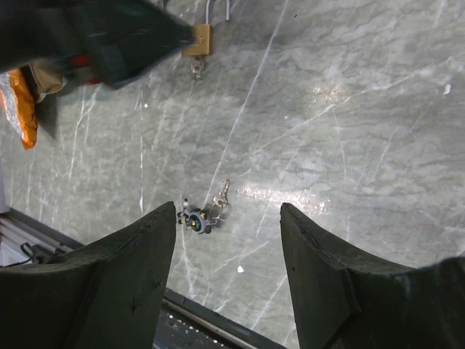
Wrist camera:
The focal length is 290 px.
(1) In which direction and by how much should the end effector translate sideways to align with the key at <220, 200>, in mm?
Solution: Left by 16 mm.
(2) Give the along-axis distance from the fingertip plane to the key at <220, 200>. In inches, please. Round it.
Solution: 4 in.
